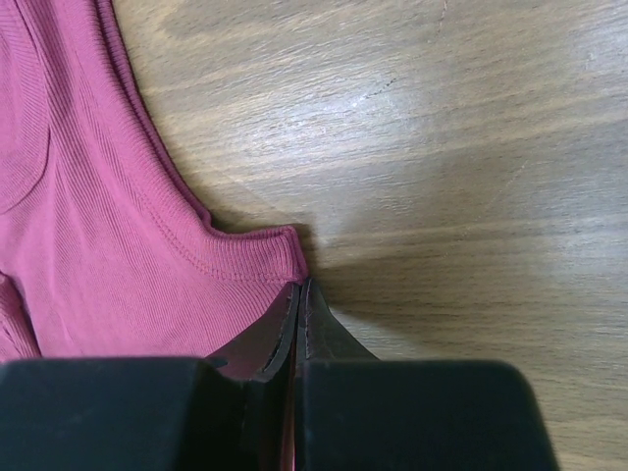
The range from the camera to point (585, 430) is 124 millimetres.
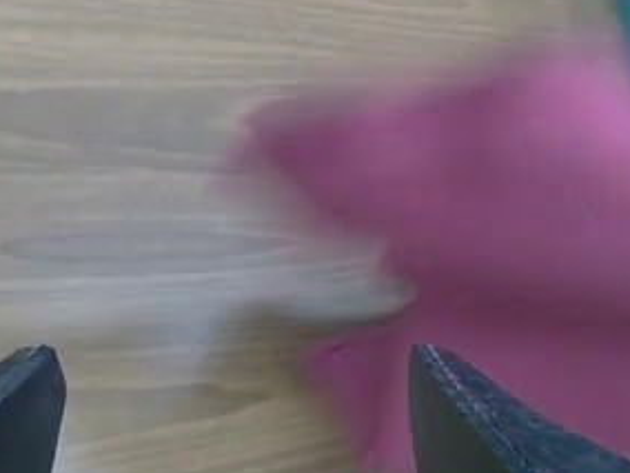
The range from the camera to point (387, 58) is 553 millimetres.
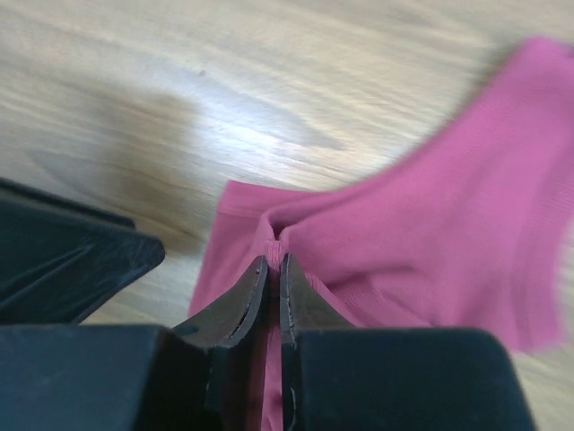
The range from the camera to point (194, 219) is 214 millimetres.
